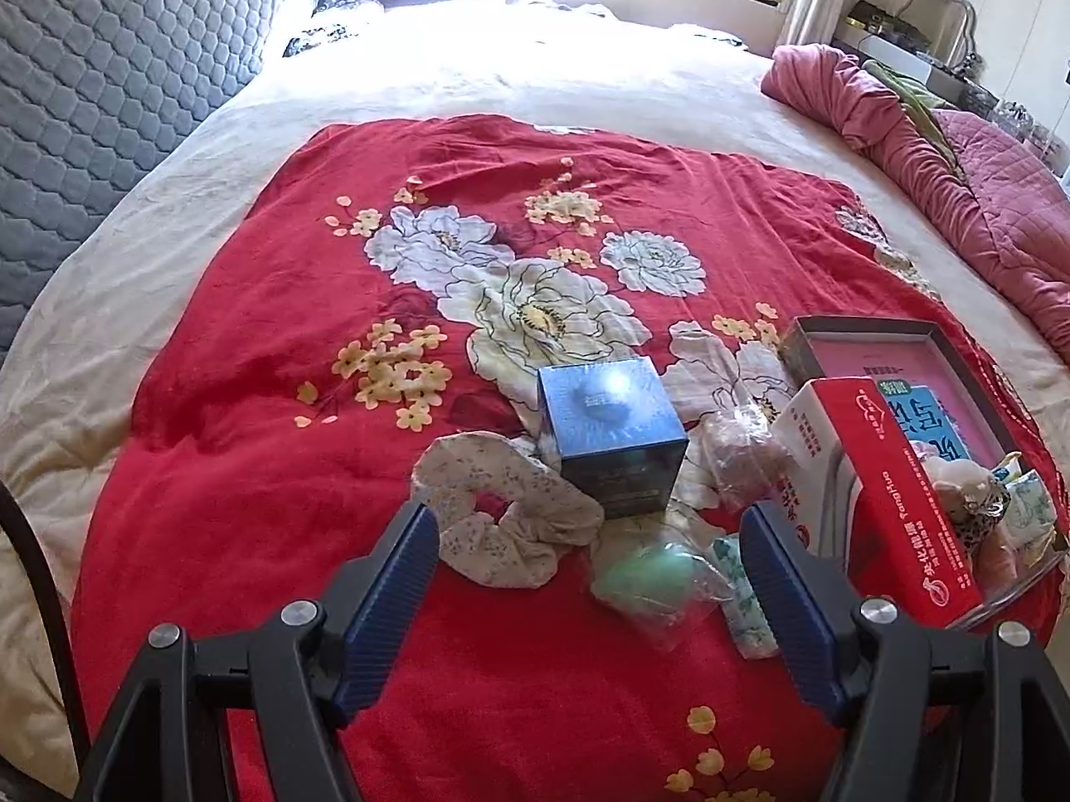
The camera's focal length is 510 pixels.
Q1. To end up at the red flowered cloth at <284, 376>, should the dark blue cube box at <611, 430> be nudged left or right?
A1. Left.

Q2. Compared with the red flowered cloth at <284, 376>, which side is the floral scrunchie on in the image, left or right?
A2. Right.

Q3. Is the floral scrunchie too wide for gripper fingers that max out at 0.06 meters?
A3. Yes.

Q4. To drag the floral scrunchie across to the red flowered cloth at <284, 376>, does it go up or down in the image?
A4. Up.

